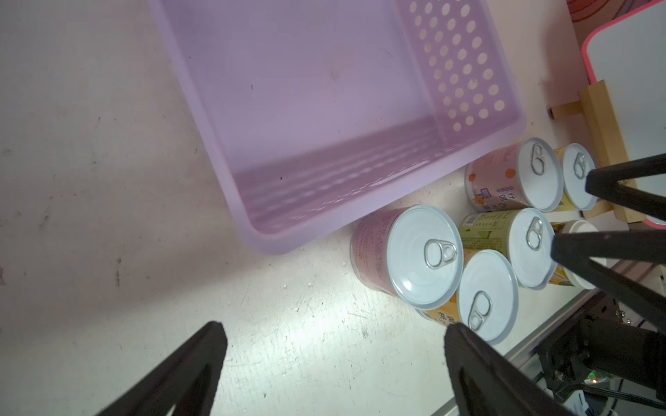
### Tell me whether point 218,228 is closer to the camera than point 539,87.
Yes

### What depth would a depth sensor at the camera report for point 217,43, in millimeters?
196 millimetres

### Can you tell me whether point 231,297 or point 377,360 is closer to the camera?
Point 231,297

